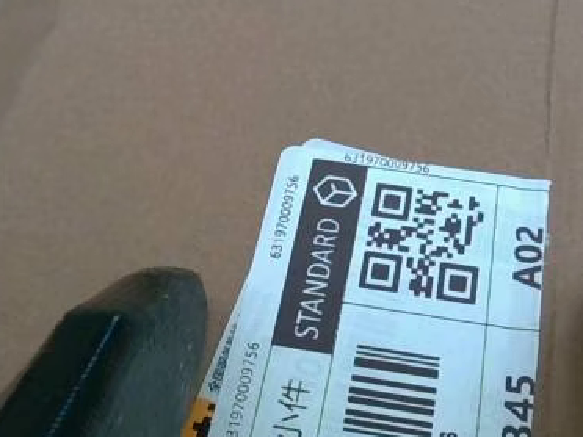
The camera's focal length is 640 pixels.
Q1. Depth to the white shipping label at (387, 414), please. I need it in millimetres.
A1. 92

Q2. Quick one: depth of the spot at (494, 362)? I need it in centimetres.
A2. 9.4

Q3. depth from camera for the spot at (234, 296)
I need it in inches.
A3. 4.1

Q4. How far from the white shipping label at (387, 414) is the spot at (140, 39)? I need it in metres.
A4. 0.090

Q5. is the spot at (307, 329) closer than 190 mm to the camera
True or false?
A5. True

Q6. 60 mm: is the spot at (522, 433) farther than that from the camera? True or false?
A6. True

